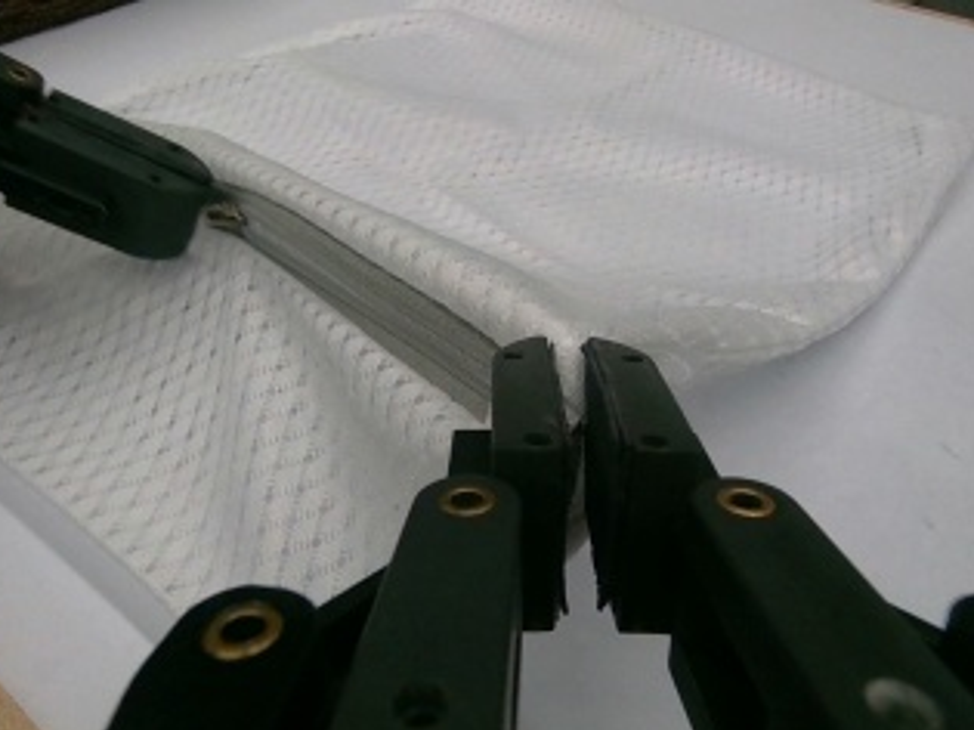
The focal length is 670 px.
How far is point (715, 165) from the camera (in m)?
0.27
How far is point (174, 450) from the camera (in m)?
0.17
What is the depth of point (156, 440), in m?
0.17
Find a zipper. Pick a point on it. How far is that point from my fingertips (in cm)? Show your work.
Where the fingertips would meet: pixel (561, 422), depth ≈ 11.2 cm
Zipper: pixel (366, 292), depth ≈ 16.3 cm
Ahead = object depth - fingertip depth = 16.3 - 11.2 = 5.1 cm
Right of the fingertips ≈ -4.3 cm
Down from the fingertips ≈ -2.8 cm
Straight-line distance = √(ahead² + right² + down²) = √(5.1² + (-4.3)² + (-2.8)²) = 7.2 cm
